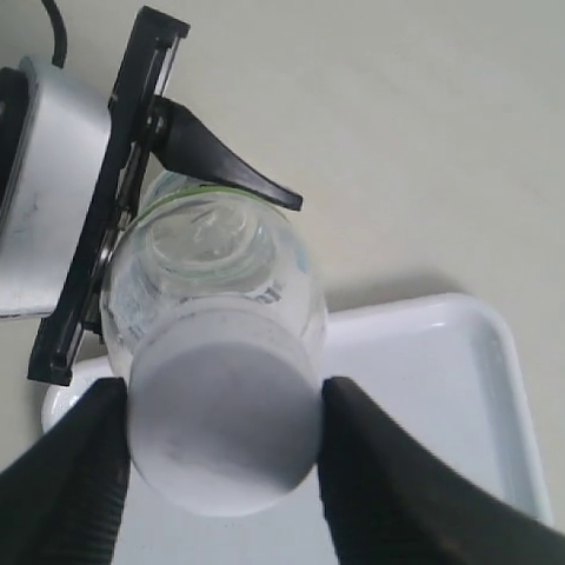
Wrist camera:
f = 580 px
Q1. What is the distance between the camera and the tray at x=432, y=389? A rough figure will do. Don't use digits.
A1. Thirty-two centimetres

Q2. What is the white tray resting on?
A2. A plain beige surface

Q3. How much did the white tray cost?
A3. Can't tell from the photo

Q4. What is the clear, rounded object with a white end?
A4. A clear container with a white lid

